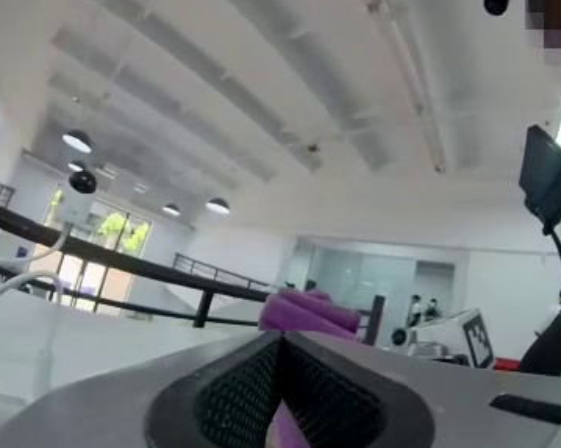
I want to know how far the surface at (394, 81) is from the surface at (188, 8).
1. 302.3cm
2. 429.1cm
1.
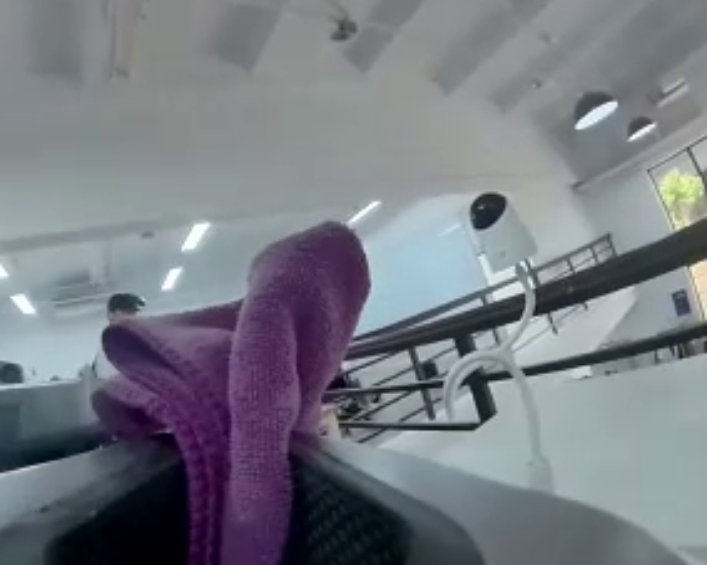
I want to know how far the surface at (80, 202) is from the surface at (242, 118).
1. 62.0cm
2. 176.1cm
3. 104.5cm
2.
